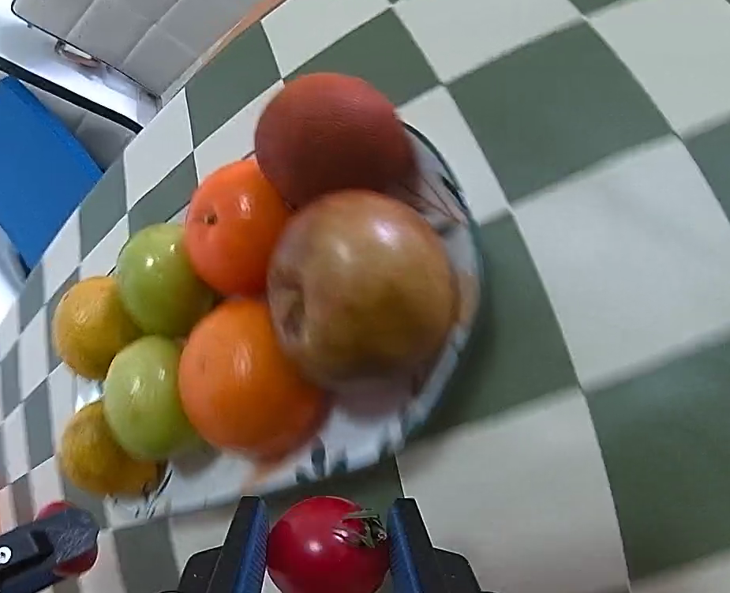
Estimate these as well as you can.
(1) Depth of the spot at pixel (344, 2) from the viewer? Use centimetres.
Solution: 26.8 centimetres
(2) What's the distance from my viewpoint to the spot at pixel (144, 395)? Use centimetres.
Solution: 19.8 centimetres
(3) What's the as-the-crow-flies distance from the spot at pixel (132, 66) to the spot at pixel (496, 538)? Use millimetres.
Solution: 1060 millimetres
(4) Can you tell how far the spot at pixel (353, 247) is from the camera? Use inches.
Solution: 5.5 inches
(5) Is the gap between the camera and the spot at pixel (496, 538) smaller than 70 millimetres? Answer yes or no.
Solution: No
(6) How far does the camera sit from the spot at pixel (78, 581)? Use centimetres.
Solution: 30.1 centimetres
